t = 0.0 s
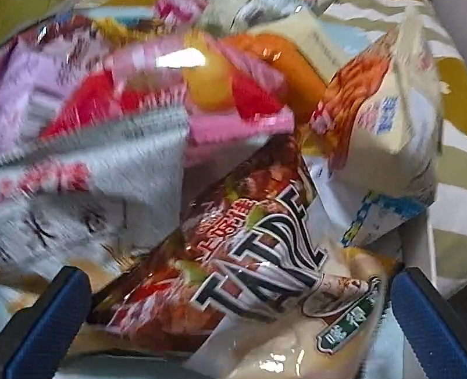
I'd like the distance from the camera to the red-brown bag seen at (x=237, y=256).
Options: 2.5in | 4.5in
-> 4.5in
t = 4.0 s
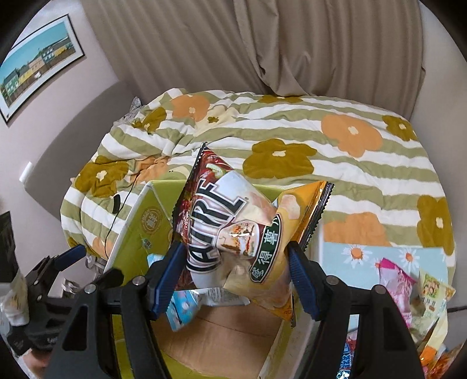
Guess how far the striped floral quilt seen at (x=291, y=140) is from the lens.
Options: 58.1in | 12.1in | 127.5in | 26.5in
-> 26.5in
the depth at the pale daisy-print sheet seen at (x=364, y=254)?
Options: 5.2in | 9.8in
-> 9.8in
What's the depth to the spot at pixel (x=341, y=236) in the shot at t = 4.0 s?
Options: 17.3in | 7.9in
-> 17.3in
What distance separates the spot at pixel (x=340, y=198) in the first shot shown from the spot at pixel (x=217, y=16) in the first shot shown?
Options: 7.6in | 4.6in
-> 7.6in
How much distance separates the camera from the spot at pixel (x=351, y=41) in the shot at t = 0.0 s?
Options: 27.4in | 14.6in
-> 14.6in
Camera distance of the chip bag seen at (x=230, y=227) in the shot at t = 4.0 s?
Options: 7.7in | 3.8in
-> 3.8in
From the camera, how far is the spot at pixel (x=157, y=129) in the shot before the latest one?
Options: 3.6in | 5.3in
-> 5.3in
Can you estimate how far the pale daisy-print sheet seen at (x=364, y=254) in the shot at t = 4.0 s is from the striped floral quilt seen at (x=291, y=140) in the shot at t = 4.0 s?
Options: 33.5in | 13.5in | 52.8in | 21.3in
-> 21.3in
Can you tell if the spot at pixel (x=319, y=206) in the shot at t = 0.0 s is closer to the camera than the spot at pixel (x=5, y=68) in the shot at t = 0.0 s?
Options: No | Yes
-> Yes
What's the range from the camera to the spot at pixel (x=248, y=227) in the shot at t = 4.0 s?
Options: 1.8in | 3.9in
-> 3.9in
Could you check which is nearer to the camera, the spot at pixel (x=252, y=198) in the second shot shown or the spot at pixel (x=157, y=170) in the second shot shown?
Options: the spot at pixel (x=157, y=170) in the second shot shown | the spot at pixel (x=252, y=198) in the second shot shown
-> the spot at pixel (x=252, y=198) in the second shot shown
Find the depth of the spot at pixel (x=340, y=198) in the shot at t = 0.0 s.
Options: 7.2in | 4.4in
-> 7.2in
